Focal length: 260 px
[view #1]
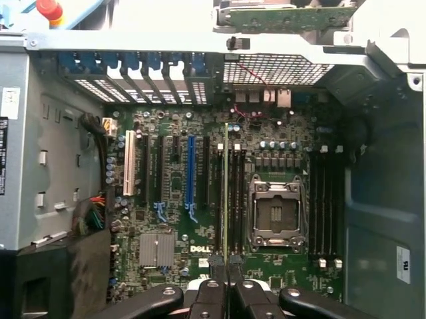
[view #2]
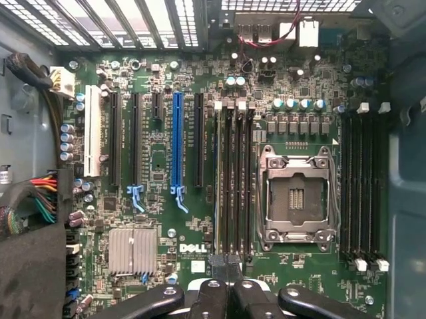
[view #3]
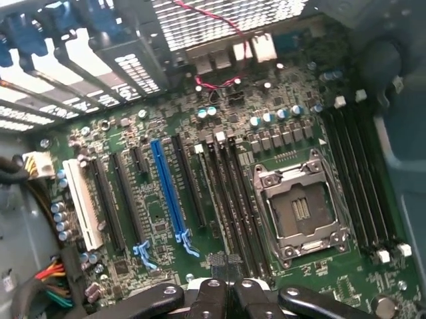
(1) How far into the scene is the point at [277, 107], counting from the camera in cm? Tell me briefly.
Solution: Looks like 25.5 centimetres.
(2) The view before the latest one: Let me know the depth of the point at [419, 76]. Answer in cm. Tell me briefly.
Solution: The point at [419, 76] sits about 22.1 centimetres away.
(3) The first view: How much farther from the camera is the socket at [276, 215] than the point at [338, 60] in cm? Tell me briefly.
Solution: The socket at [276, 215] is 12.5 centimetres farther back.
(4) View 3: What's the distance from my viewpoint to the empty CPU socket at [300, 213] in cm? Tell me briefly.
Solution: 25.3 centimetres, roughly.
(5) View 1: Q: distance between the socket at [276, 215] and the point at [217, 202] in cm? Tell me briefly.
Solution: Just about 8.1 centimetres.
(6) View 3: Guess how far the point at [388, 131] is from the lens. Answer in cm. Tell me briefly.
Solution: Its depth is about 24.4 centimetres.
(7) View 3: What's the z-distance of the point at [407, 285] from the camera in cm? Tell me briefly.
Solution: The camera is 25.4 centimetres from the point at [407, 285].
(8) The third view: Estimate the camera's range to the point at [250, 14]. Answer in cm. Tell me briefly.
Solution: About 19.5 centimetres.
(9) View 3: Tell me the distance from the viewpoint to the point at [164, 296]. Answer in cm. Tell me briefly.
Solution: Roughly 8.3 centimetres.
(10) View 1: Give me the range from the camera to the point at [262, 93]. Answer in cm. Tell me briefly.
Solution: Roughly 34.4 centimetres.
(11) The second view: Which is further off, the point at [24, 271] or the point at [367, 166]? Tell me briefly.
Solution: The point at [367, 166] is the farther one.
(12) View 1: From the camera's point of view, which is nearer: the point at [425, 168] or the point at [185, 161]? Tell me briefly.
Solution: The point at [425, 168], I think.
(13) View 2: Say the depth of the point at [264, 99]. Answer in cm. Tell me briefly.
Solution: Roughly 25.9 centimetres.
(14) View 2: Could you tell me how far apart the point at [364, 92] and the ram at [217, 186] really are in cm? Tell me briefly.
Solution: ~17.5 centimetres
